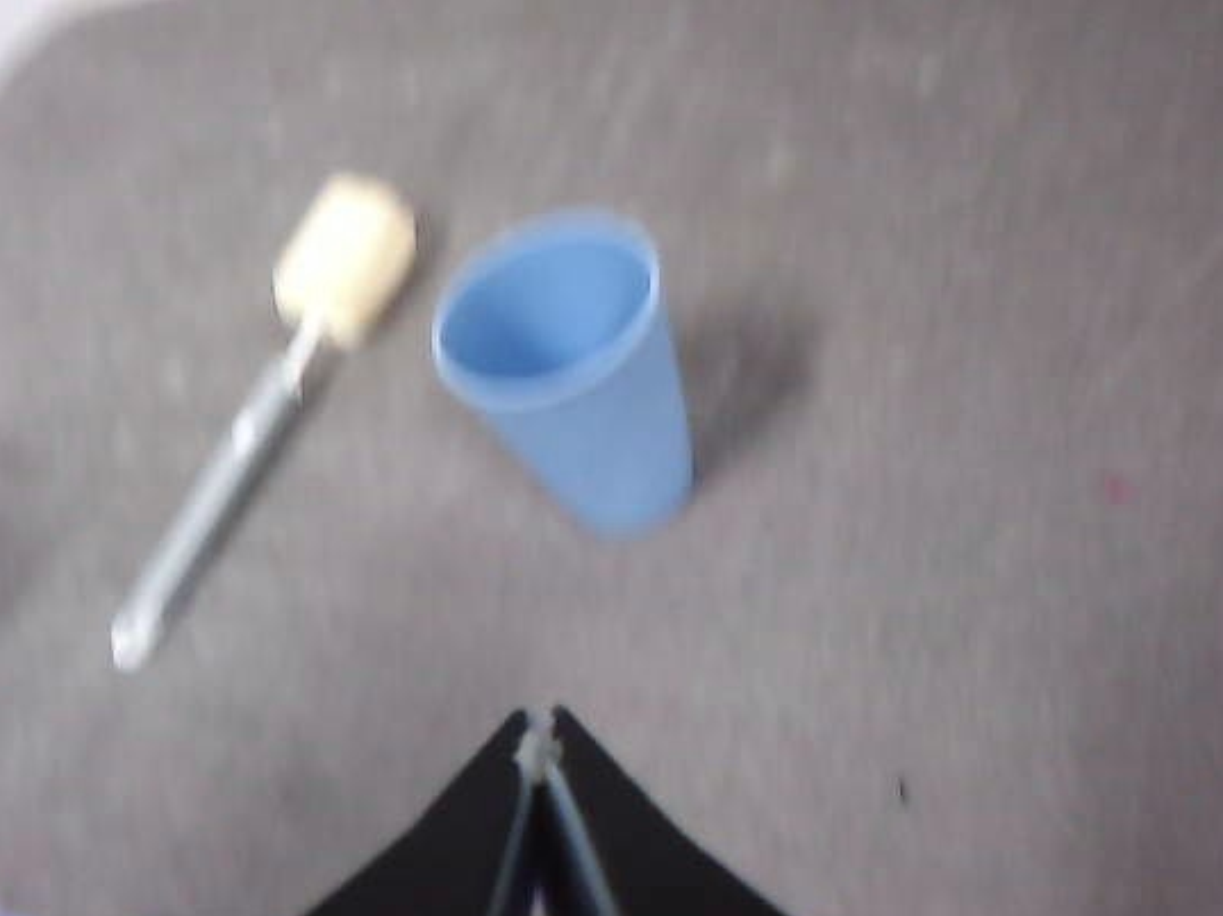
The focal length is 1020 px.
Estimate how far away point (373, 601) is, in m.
0.438
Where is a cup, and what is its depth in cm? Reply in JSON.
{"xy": [551, 330], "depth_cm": 38.1}
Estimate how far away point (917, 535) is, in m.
0.368
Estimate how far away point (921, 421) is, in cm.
39.3
